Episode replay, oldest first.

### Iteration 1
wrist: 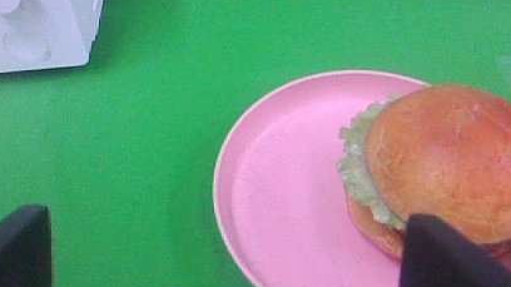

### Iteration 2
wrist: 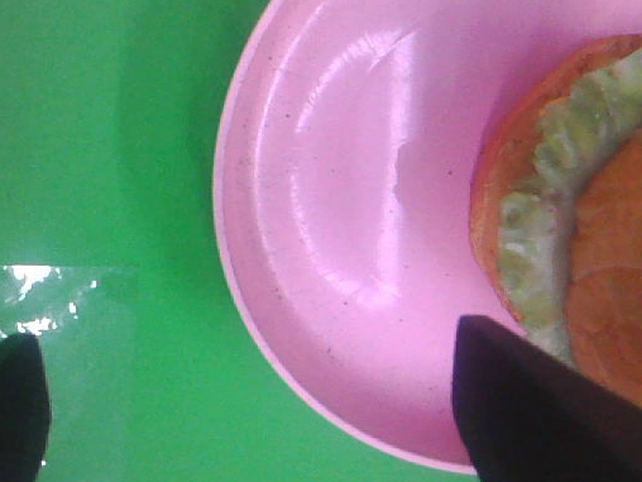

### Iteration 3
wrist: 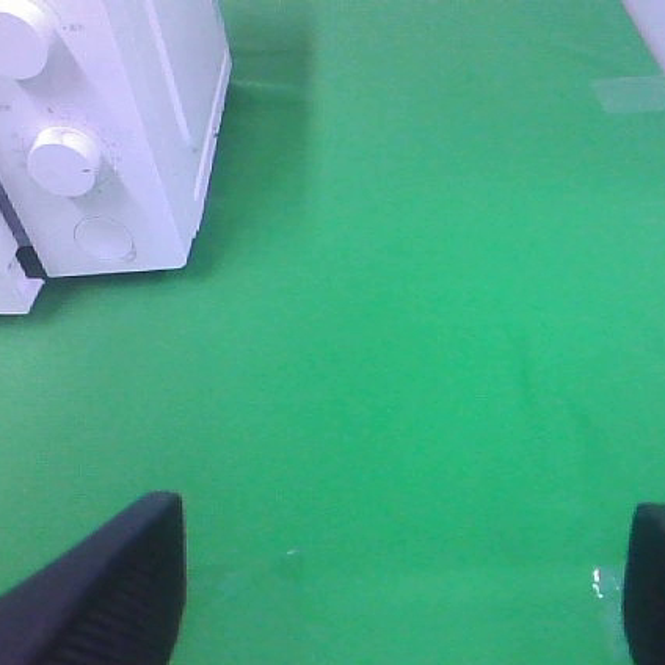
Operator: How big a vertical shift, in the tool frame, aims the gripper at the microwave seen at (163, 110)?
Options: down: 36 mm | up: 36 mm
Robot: up: 36 mm
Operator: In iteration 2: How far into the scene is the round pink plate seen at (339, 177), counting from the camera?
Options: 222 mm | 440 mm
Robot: 222 mm
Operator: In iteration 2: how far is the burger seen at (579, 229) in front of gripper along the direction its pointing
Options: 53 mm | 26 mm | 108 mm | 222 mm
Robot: 53 mm
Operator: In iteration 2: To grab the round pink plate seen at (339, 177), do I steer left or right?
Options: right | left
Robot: right
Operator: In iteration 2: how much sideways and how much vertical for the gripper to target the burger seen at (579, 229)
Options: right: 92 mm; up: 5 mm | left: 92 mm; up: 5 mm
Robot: right: 92 mm; up: 5 mm
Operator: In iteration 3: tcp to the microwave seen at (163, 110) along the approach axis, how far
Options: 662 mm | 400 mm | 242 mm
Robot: 400 mm
